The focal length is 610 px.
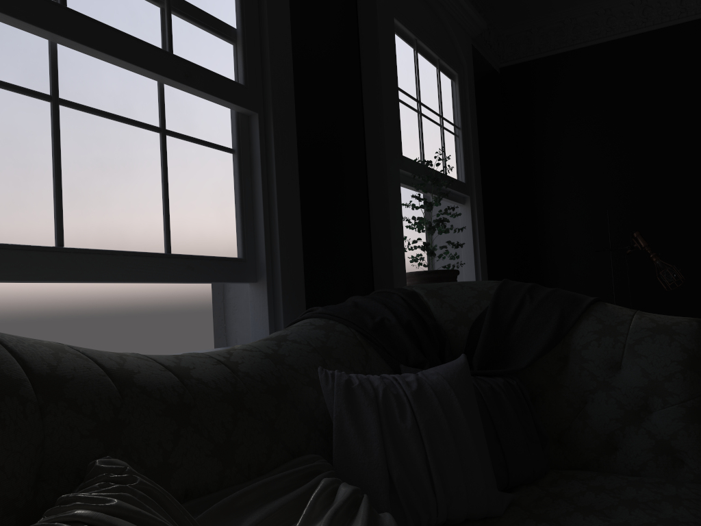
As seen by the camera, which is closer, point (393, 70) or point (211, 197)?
point (211, 197)

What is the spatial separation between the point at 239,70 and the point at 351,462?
170 centimetres

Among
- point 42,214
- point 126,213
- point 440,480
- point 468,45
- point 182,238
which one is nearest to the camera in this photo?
point 440,480

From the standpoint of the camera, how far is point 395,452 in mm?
1592

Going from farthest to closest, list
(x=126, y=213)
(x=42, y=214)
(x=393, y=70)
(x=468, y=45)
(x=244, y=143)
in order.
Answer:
(x=468, y=45) > (x=393, y=70) > (x=244, y=143) > (x=126, y=213) > (x=42, y=214)

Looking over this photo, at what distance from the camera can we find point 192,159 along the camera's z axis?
7.65 ft

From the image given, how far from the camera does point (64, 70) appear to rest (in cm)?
187

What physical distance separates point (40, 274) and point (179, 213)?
0.62m

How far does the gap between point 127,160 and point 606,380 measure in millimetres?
1840

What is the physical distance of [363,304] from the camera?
7.43 feet

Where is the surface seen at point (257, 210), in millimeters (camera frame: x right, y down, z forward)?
(-394, -274, 2577)

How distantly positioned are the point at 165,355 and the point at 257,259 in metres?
1.08

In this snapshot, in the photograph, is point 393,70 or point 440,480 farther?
point 393,70

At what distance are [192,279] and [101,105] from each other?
2.19 ft

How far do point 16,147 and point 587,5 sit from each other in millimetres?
5872

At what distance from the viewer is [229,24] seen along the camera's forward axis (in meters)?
2.50

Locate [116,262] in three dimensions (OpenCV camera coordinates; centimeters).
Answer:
(-76, -4, 195)

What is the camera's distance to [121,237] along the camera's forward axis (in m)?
2.01

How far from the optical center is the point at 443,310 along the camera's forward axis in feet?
7.64

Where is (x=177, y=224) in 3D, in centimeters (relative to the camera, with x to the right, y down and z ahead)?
(-64, -19, 224)

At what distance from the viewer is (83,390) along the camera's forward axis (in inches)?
44.0

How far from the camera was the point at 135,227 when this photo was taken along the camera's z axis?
6.78 ft

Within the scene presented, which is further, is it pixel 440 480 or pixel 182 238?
pixel 182 238
